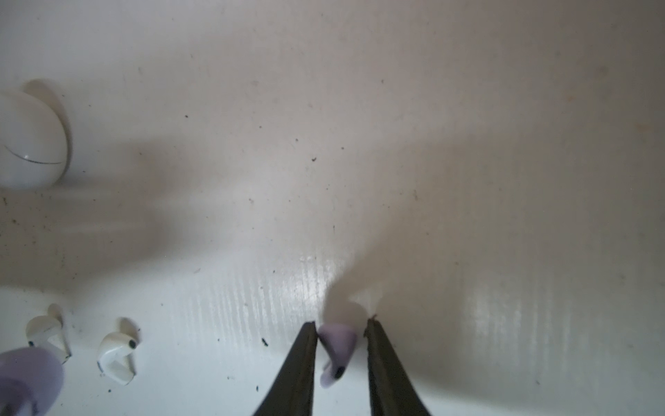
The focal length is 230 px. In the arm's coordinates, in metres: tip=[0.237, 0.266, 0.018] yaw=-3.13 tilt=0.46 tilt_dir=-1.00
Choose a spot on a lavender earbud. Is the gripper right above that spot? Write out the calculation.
Lavender earbud: at (338, 337)
Spot straight below the gripper: (343, 320)
Error right in the image: about -0.001 m
Error up in the image: about -0.006 m
Image right, in the arm's axes = (cos(yaw), sin(yaw)) = (cos(-3.13), sin(-3.13)) = (-1.000, -0.012)
Image up, in the arm's axes = (-sin(yaw), cos(yaw)) = (0.012, -1.000)
Move = error right * image right + error up * image up = -0.001 * (-1.000, -0.012) + (-0.006) * (0.012, -1.000) = (0.001, 0.006) m
New position = tip + move = (0.237, 0.266) + (0.001, 0.006) = (0.238, 0.272) m
Distance to move = sqrt(0.001^2 + 0.006^2) = 0.006 m
Lined up (within 0.02 m)? 0.006 < 0.02, so yes
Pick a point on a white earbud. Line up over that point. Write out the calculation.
White earbud: at (118, 344)
Spot straight below the gripper: (343, 320)
Error right in the image: about -0.124 m
Error up in the image: about -0.026 m
Image right, in the arm's axes = (cos(yaw), sin(yaw)) = (cos(-3.13), sin(-3.13)) = (-1.000, -0.012)
Image up, in the arm's axes = (-sin(yaw), cos(yaw)) = (0.012, -1.000)
Move = error right * image right + error up * image up = -0.124 * (-1.000, -0.012) + (-0.026) * (0.012, -1.000) = (0.124, 0.027) m
New position = tip + move = (0.237, 0.266) + (0.124, 0.027) = (0.361, 0.293) m
Distance to move = sqrt(0.124^2 + 0.027^2) = 0.127 m
Lined up before the move (within 0.02 m)? 0.127 >= 0.02, so no
